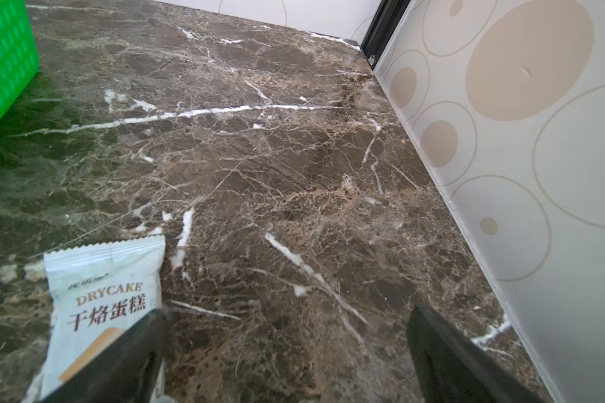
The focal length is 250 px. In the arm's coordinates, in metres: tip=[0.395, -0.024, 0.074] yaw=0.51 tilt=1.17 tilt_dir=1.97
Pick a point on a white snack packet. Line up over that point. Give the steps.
White snack packet: pixel (103, 278)
Spot straight below the gripper: (263, 345)
Gap right in the image ≈ -0.086 m
Gap up in the image ≈ 0.022 m
Image right, in the arm's axes = (cos(yaw), sin(yaw)) = (cos(0.51), sin(0.51)) = (0.873, 0.488)
Image up, in the arm's axes = (-sin(yaw), cos(yaw)) = (-0.488, 0.873)
Move = gap right * image right + gap up * image up = -0.086 * (0.873, 0.488) + 0.022 * (-0.488, 0.873) = (-0.086, -0.023) m
Goal = tip + move = (0.395, -0.024) + (-0.086, -0.023) = (0.309, -0.047) m
Distance to move = sqrt((-0.086)^2 + (-0.023)^2) = 0.089 m
Lined up already (within 0.02 m)? 0.089 >= 0.02, so no
